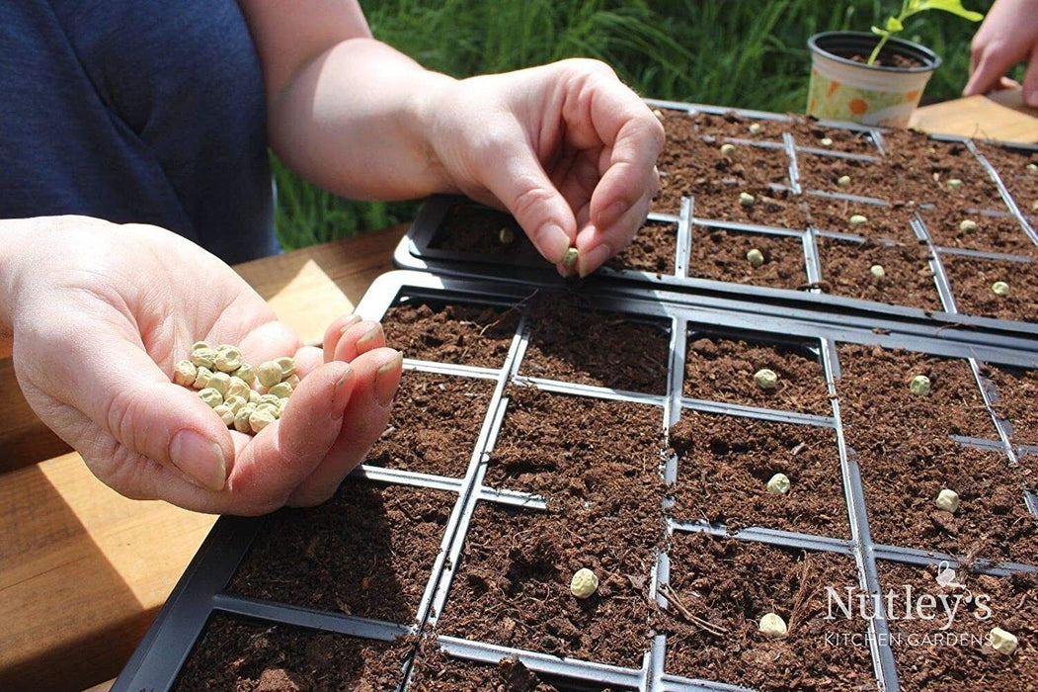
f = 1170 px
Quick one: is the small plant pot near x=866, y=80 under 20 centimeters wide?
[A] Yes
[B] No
[A] Yes

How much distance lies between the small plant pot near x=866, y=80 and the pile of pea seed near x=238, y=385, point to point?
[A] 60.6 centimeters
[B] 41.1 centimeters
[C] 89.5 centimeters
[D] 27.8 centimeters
[B] 41.1 centimeters

